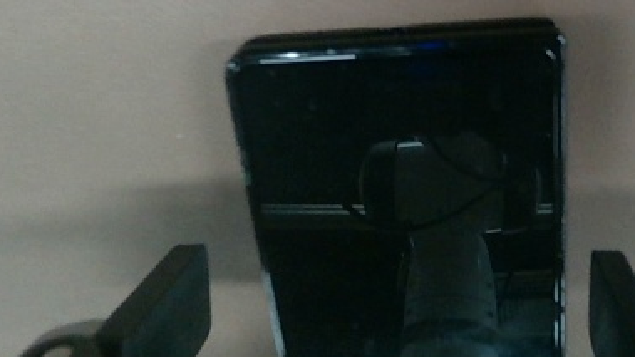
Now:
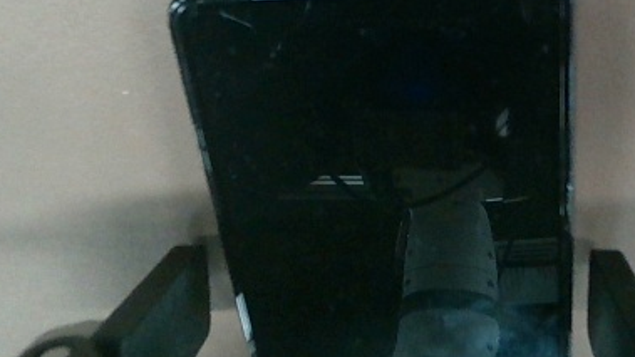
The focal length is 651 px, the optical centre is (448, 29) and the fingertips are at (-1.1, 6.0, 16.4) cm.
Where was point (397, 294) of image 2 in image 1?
[400, 323]
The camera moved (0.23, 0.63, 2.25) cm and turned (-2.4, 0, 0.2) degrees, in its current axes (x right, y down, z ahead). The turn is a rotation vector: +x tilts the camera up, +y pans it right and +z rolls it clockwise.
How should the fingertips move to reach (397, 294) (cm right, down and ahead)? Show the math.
In image 1: (400, 323)
Lens distortion: small
With the camera's turn undone = (400, 323) rotated by (2.4, 0, -0.2) degrees = (402, 291)
Shift in x = 402 − 397 = 5 px, too small to triangulate
Depth ≈ 13.6 cm
Right of the camera = (x − centre x) × depth / focal length = (397 − 448) × 13.6 / 651 = -1.1 cm
Down from the camera = (y − centre y) × depth / focal length = (294 − 29) × 13.6 / 651 = 5.5 cm
From the fingertips = (right, down, depth) − fingertips = (-1.1, 5.5, 13.6) − (-1.1, 6.0, 16.4) = (0.0, -0.5, -2.8) cm
Is that point where the fingertips would close? maybe
